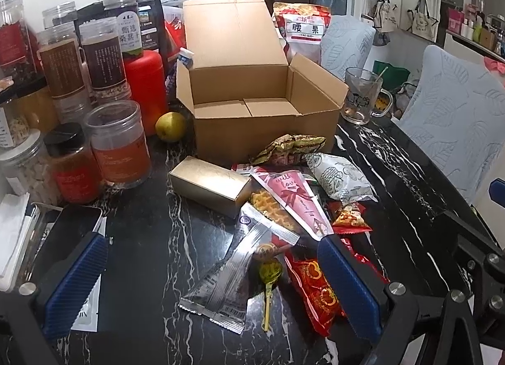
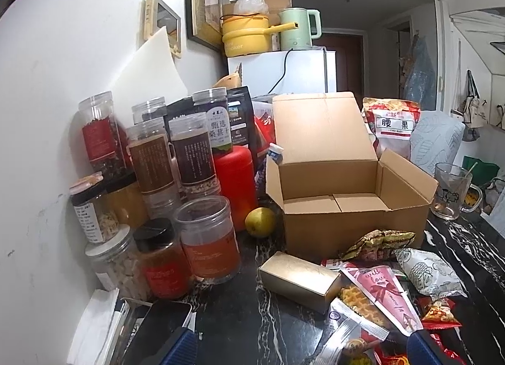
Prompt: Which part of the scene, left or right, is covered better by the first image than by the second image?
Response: right

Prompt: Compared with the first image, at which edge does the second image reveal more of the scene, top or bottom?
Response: top

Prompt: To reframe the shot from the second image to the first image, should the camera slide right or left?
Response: right

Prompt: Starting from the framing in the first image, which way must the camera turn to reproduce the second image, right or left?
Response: left

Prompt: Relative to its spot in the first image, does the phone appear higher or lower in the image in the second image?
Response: lower

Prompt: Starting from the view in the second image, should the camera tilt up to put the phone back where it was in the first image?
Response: no

